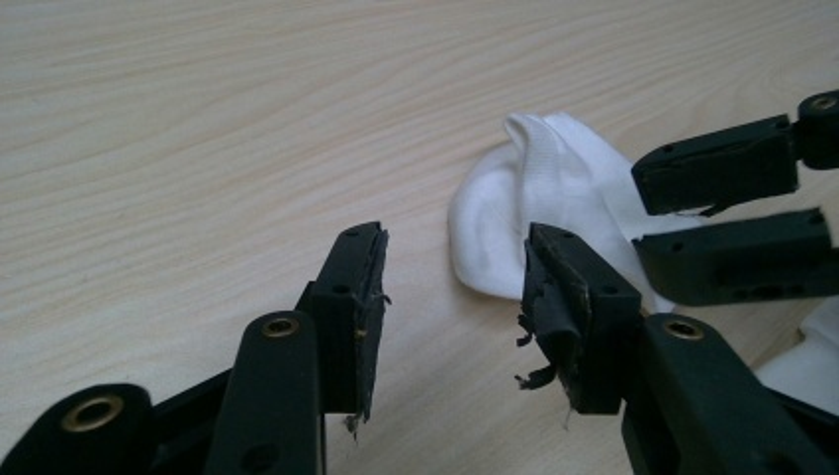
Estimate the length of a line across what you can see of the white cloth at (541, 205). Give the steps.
Physical size ≈ 9.5 cm
Endpoints: (454, 198), (697, 220)
Apparent size = √((697 − 454)² + (220 − 198)²) = 244 px
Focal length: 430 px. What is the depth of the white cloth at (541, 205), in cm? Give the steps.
Depth = focal length × physical size ÷ apparent size = 430 × 9.5 ÷ 244 = 16.7 cm
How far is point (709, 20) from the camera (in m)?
0.32
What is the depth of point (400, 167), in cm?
19.0
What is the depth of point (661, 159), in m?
0.14
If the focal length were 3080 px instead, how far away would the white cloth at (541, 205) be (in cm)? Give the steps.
Depth = focal length × physical size ÷ apparent size = 3080 × 9.5 ÷ 244 = 119.9 cm
